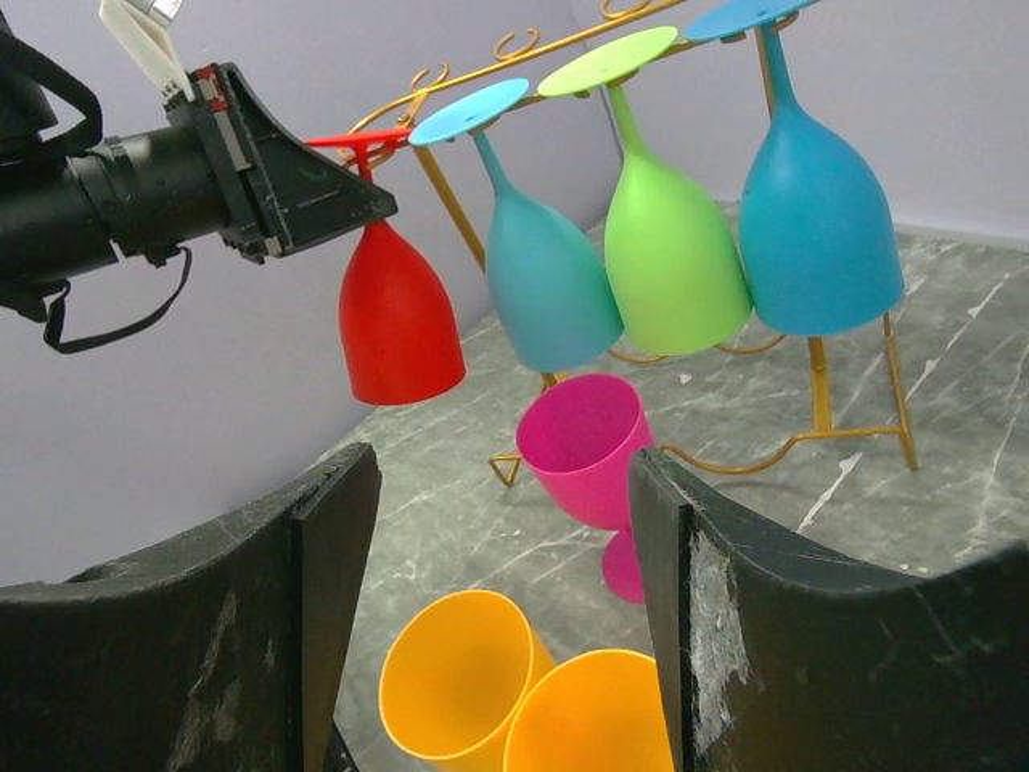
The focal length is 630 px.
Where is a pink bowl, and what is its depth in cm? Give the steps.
Location: (584, 427)
Edge pixels: (564, 510), (603, 374)
Apparent span = √((603 − 564)² + (510 − 374)²) = 141 px
Actual span ≈ 9.2 cm
Depth = focal length × actual span / apparent span = 630 × 9.2 / 141 = 41.1 cm
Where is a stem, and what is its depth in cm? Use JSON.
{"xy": [774, 47], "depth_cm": 28.4}
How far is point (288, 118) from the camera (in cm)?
65.8
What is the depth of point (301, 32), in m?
0.640
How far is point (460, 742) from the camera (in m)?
0.337
